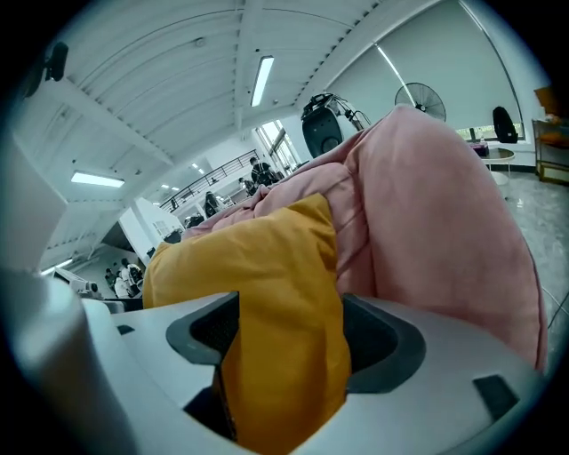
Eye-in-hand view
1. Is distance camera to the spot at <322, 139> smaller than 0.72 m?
no
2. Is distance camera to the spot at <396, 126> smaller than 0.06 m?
no
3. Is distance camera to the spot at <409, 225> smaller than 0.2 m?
yes
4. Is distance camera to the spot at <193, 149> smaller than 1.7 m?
no
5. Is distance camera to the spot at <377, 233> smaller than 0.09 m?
no
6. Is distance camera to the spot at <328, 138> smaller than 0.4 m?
no
